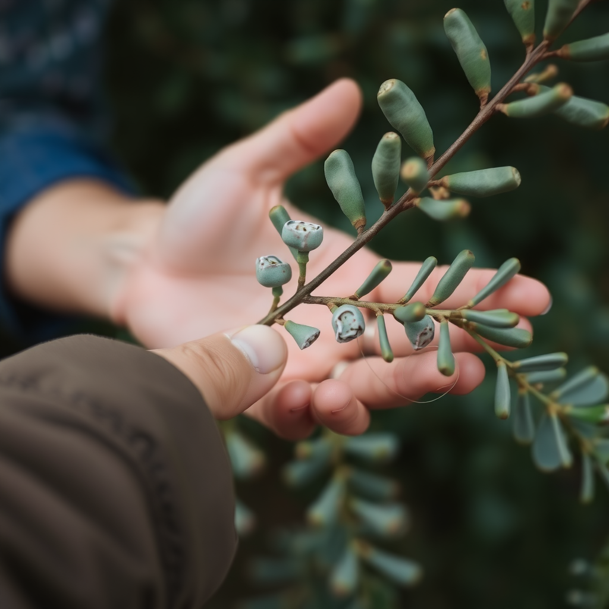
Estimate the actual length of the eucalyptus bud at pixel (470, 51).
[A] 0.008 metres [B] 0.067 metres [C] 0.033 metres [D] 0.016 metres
C
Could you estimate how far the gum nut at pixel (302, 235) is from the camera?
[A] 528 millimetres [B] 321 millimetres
B
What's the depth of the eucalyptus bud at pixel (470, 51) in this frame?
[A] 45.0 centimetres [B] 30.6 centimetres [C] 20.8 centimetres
B
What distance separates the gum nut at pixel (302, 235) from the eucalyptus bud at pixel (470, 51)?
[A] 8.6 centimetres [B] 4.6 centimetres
A
